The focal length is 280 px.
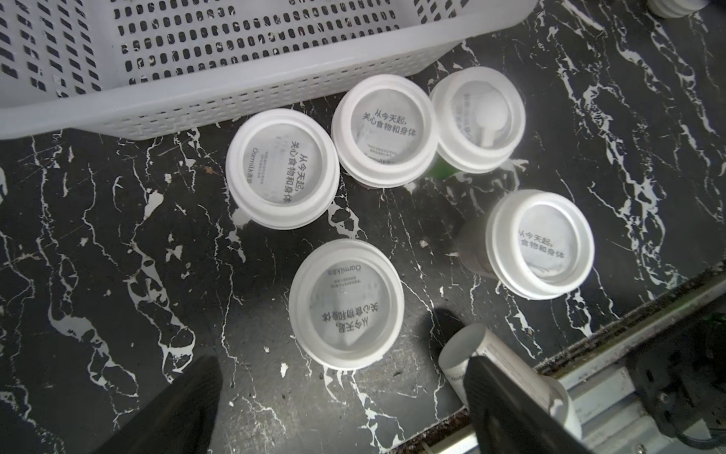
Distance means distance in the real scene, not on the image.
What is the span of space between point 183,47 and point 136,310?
20.7 centimetres

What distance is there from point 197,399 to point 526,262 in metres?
0.199

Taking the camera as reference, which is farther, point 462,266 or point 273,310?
point 462,266

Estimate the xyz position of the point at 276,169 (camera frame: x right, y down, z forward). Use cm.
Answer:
(-5.5, -3.4, 17.2)

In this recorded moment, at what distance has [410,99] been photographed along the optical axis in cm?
18.5

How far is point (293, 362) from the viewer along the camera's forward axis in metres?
0.227

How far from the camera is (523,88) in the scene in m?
0.303

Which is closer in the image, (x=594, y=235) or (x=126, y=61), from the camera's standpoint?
(x=126, y=61)

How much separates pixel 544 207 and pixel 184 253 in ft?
0.890

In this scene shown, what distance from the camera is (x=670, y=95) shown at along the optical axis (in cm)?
34.3

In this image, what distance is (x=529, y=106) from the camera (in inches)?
11.90

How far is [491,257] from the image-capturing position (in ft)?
0.662

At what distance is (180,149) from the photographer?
0.737 feet

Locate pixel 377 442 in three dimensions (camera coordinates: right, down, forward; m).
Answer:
(0.010, 0.162, 0.235)

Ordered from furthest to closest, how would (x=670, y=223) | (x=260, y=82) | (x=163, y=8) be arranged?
(x=670, y=223) → (x=163, y=8) → (x=260, y=82)

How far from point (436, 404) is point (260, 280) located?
0.582 ft

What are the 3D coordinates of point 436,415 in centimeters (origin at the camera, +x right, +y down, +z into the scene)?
(6.0, 14.7, 24.7)

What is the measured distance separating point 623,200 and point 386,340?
0.310m

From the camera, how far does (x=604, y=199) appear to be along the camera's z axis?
308 mm

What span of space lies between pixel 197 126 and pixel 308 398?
22.6 centimetres

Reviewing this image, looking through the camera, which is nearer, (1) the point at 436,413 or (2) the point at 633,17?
(1) the point at 436,413

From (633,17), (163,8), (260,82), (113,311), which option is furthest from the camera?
(633,17)

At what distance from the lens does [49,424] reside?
0.618 ft
